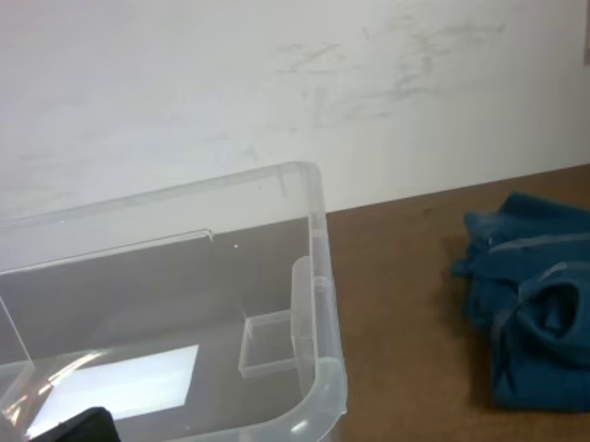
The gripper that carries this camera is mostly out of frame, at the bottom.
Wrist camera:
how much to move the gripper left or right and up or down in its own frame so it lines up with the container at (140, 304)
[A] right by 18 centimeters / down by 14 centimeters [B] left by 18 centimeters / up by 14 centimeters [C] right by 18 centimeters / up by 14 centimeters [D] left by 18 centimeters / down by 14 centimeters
D
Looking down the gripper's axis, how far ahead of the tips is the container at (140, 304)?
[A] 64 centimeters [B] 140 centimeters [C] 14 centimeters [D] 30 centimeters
D
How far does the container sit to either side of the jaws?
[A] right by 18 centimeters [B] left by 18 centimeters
B
